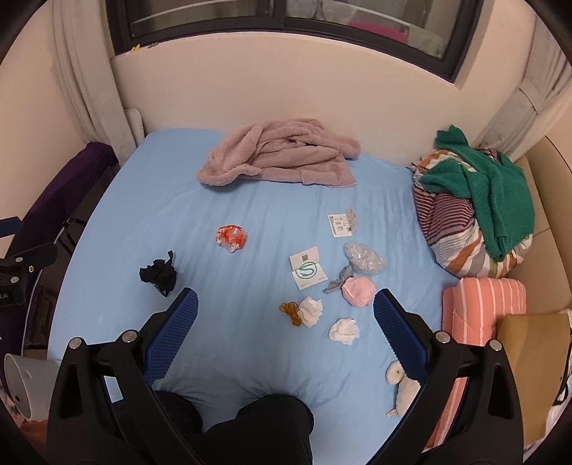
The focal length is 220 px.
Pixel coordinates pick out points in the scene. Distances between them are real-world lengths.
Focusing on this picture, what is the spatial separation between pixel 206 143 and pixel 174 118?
0.269 meters

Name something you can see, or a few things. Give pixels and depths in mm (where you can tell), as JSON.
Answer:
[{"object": "clear plastic wad", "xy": [363, 258]}, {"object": "orange crumpled wrapper", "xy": [230, 238], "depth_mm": 635}, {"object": "white bin", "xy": [25, 386]}, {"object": "pink striped pillow", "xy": [482, 300]}, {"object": "receipt", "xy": [341, 220], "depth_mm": 742}, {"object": "green-logo paper", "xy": [307, 267], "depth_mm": 649}]

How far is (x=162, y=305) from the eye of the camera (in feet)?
1.811

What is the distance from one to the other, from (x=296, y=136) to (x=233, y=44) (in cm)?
45.7

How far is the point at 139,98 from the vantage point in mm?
784

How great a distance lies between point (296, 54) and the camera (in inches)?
23.76

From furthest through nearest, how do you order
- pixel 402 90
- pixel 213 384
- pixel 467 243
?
pixel 402 90 > pixel 467 243 > pixel 213 384

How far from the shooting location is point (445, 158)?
2.261 ft

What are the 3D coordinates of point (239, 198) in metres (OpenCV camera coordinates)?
(-0.164, -0.113, 0.755)

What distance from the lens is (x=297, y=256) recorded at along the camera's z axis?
61.7 centimetres

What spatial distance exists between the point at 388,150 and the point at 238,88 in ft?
2.336

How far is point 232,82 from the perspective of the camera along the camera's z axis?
28.85 inches

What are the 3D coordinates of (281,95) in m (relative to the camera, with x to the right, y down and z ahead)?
(-0.018, -0.545, 0.766)

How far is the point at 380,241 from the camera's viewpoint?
714mm

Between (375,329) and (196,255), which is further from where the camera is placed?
(196,255)

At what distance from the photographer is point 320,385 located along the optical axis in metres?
0.485

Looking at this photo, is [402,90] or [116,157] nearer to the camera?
[402,90]

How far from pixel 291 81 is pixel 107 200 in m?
0.913
